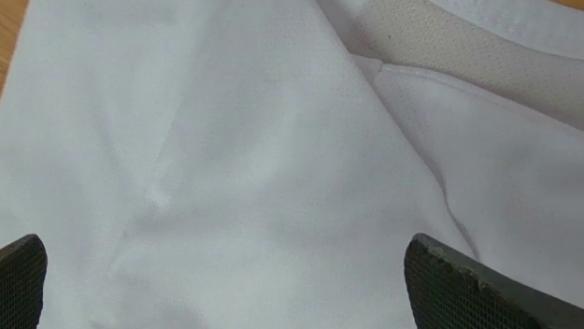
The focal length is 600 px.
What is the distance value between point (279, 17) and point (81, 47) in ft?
0.286

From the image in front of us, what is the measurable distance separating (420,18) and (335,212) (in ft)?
0.219

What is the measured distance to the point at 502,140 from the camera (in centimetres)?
17.8

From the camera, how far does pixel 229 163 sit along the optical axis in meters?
0.216

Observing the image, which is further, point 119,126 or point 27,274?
point 119,126

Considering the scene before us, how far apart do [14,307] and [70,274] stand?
5.90 inches

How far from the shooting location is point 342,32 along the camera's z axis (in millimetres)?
191

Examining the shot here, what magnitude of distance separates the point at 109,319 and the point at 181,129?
0.095m

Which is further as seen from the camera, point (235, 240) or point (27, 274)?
point (235, 240)

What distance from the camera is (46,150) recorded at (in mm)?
253

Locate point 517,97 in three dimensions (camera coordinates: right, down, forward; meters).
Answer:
(0.062, -0.019, 0.175)

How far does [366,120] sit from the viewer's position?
7.60 inches

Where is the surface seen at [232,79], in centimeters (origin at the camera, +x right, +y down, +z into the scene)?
(-2.1, -2.9, 20.9)

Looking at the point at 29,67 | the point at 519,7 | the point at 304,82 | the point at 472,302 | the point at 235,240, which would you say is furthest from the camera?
the point at 29,67

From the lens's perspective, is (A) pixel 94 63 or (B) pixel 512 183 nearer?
(B) pixel 512 183

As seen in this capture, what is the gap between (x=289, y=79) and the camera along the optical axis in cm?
20.1

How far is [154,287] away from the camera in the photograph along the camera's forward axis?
242mm

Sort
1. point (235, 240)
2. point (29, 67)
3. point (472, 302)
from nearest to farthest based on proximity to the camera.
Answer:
point (472, 302), point (235, 240), point (29, 67)

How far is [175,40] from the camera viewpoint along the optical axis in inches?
8.47

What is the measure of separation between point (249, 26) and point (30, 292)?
0.376 ft

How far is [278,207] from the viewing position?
211 millimetres

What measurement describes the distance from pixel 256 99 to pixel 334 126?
2.9 cm

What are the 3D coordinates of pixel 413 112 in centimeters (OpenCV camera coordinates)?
(3.6, -1.6, 18.7)
